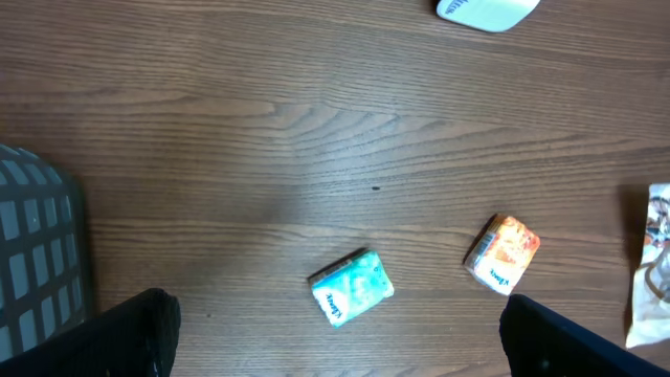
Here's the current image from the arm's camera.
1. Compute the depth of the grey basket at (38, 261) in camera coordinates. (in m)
That's 0.226 metres.
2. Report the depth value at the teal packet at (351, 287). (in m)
Maybe 0.341 metres.
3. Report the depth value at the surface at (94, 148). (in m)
Maybe 0.319 metres.
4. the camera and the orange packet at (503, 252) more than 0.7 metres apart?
No
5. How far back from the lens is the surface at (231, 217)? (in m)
It's 0.345 metres away.
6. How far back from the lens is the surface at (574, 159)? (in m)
Maybe 0.413 metres.
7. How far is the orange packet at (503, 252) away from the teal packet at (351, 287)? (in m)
Around 0.171 metres, point to point.
